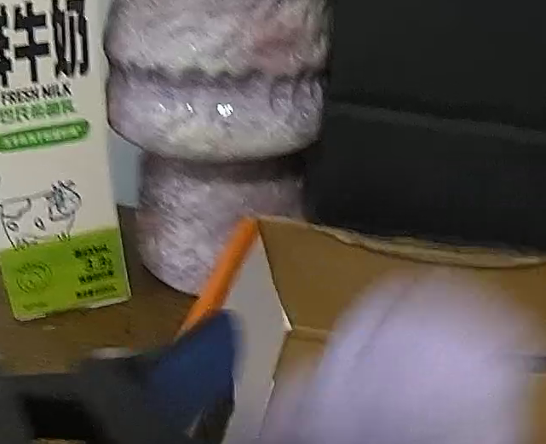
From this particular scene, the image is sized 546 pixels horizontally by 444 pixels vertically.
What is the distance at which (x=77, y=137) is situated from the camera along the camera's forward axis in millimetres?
307

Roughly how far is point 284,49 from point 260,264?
0.335 feet

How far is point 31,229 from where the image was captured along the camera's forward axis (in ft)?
1.045

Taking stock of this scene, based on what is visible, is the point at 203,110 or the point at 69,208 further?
the point at 69,208

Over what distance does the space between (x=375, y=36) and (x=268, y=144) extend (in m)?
0.073

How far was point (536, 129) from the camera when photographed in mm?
274

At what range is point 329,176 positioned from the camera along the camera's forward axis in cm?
31.3

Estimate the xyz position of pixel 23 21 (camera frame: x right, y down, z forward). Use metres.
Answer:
(-0.120, -0.088, 0.270)

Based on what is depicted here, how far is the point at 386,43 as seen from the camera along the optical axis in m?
0.279

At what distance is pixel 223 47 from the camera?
0.282m

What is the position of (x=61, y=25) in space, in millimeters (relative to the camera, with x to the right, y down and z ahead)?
(-103, -88, 278)

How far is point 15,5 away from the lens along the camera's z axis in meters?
0.265

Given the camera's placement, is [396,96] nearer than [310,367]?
Yes

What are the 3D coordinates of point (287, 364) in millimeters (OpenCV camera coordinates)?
(6, 71, 316)

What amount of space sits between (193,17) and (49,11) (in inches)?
2.74

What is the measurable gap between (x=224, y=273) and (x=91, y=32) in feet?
0.423

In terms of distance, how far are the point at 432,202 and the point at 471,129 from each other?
42 mm

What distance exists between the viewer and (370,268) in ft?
1.009

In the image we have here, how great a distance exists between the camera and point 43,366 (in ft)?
1.021

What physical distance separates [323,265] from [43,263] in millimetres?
151
